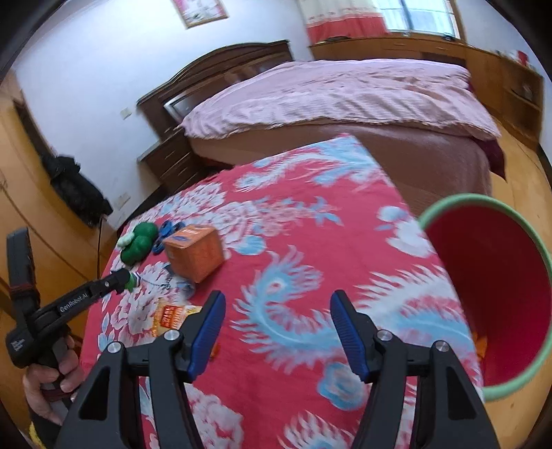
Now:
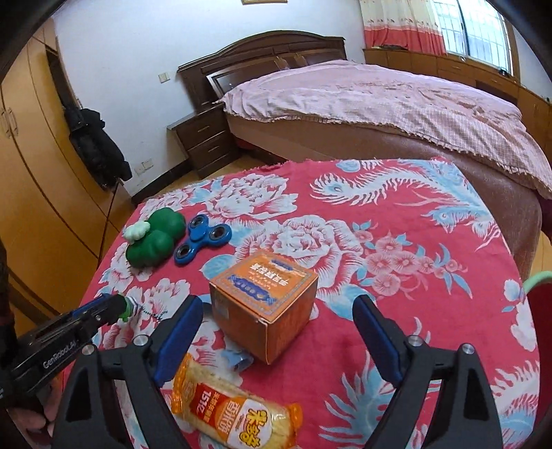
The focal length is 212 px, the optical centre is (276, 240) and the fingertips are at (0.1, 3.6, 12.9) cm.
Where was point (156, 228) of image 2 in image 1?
[138, 234]
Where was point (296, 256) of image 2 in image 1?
[220, 228]
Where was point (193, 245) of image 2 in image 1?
[163, 239]
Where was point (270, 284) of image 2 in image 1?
[190, 234]
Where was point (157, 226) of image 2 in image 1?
[139, 233]
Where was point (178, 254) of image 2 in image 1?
[155, 247]
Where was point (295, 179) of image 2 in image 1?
[226, 182]
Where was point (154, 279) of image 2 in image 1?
[141, 268]
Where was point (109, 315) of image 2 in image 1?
[115, 281]
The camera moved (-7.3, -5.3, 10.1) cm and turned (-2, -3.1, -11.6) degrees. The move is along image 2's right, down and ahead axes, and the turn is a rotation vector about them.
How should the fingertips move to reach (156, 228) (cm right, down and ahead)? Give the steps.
In image 1: (138, 234)
Lens distortion: too large to triangulate
Estimated depth ≈ 23.3 cm
Right of the camera ≈ -15.0 cm
Down from the camera ≈ -1.4 cm
Offset = (right, down, depth) - fingertips = (-15.0, -1.4, 23.3) - (0.1, 3.6, 12.9) = (-15.1, -5.0, 10.4) cm
Would closing now pinch that exact spot? no
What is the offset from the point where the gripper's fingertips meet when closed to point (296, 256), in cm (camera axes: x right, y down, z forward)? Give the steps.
In image 1: (220, 228)
Lens distortion: small
Without the rotation = (220, 228) rotated by (2, 3.1, 11.6) degrees = (236, 211)
Shift in x = 236 - 296 = -60 px
Pixels from centre = 236 - 276 = -40 px
Depth = (focal length × move right - pixels from centre × move ahead) / shift = (212 × (-7.3) - (-40) × 10.1) / (-60) = (-1547.6 - (-404)) / (-60) = -1143.6 / (-60) = 19.1 cm
Right of the camera = (x - centre x) × depth / focal length = (296 - 276) × 19.1 / 212 = 1.8 cm
Down from the camera = (y - centre y) × depth / focal length = (256 - 240) × 19.1 / 212 = 1.4 cm
Offset = (right, down, depth) - fingertips = (1.8, 1.4, 19.1) - (0.1, 3.6, 12.9) = (1.7, -2.2, 6.2) cm
Would closing now pinch that exact spot? no
